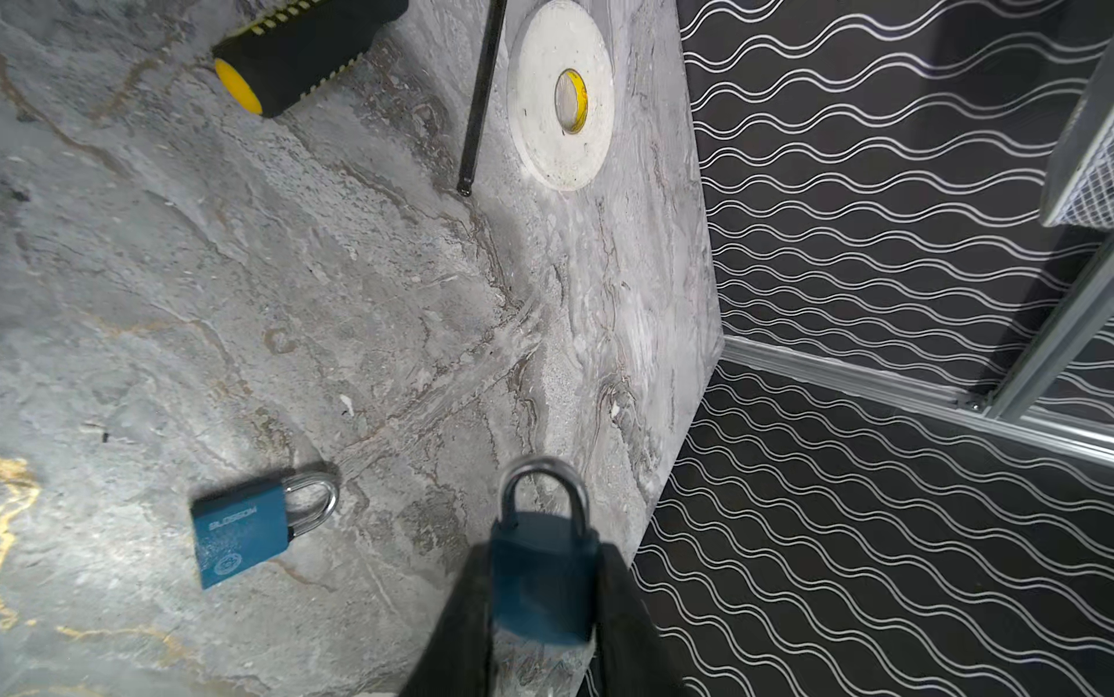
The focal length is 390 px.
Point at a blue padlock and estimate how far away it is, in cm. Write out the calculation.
Position in the image: (543, 548)
Edge pixels: (490, 546), (597, 552)
Size in pixels = √((597 - 490)² + (552 - 546)²) = 107 px
Physical size ≈ 2.4 cm
Depth = focal length × physical size / size in pixels = 390 × 2.4 / 107 = 8.7 cm
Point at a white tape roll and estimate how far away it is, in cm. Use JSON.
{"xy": [559, 76], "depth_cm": 28.5}
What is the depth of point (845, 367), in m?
0.709
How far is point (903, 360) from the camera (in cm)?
63.5
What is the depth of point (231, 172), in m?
0.165
